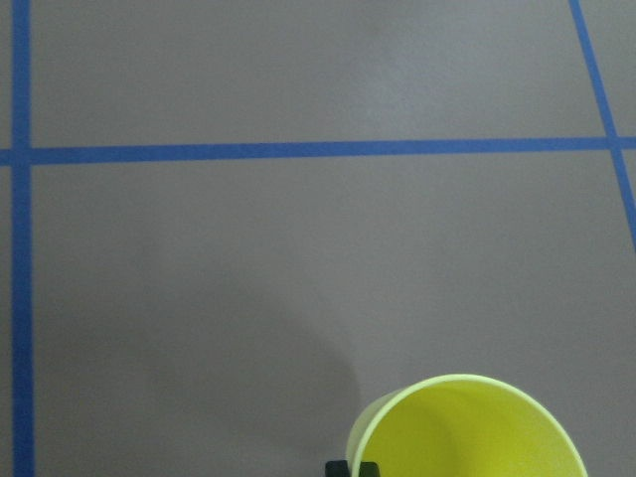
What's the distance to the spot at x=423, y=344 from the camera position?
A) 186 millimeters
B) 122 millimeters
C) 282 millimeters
C
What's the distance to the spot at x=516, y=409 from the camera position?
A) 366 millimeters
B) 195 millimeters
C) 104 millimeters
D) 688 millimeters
B
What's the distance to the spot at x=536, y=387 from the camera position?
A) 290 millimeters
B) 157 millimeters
A
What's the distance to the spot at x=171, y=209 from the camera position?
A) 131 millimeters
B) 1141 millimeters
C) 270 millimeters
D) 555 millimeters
C
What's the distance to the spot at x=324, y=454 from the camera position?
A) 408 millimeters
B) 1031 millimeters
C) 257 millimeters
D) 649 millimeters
C
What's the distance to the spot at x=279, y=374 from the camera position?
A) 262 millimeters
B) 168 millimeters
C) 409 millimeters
A
